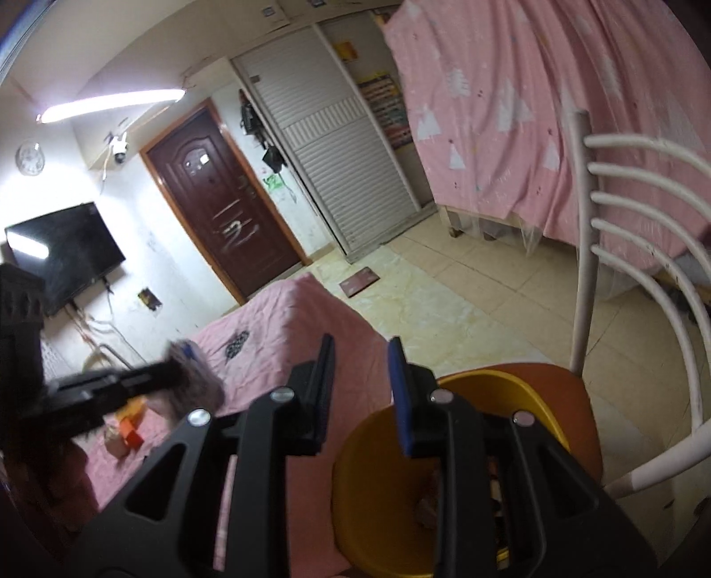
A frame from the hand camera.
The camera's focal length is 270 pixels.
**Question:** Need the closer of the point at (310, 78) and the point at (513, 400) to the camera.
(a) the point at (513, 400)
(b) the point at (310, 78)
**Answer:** (a)

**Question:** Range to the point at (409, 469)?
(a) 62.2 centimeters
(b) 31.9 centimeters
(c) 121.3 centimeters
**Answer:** (b)

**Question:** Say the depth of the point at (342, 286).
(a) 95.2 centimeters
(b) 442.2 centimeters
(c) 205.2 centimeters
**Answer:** (c)

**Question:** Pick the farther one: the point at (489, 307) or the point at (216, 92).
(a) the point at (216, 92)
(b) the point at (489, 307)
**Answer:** (a)

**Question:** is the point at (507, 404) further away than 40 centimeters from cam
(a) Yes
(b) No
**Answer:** (b)

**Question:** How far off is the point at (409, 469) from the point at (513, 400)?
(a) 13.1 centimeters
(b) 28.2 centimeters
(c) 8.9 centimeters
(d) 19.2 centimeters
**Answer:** (d)

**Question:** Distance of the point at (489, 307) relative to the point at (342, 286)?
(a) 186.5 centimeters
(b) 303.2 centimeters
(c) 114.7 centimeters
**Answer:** (c)

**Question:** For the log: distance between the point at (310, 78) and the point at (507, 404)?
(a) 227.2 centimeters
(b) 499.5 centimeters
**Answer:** (a)

